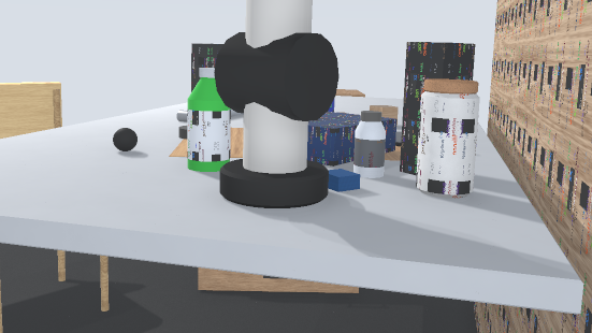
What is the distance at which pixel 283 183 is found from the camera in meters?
0.629

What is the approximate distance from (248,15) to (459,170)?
315mm

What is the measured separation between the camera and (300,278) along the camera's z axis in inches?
20.30

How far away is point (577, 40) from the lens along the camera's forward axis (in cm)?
87.0

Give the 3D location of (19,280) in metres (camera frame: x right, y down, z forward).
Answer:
(-1.177, 0.485, 2.444)

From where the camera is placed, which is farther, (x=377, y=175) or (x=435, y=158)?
(x=377, y=175)

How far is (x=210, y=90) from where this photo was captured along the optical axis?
797mm

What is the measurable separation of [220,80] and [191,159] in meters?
0.191

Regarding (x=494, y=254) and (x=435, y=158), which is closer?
(x=494, y=254)

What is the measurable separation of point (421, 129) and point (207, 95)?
0.301 metres

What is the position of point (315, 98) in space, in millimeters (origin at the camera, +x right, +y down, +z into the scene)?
(22, -79, 644)

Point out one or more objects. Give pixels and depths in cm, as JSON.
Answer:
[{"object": "ball", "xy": [125, 139], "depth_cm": 92.7}, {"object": "jar", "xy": [447, 138], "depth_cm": 68.4}, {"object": "bottle", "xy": [207, 126], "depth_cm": 79.9}]

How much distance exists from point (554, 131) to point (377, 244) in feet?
2.034

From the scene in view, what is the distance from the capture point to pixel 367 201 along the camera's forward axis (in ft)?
2.228

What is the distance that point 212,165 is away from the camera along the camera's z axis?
0.812 metres

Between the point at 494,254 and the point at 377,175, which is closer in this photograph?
the point at 494,254

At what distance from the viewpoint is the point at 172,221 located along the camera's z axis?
580mm

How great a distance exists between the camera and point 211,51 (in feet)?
4.921
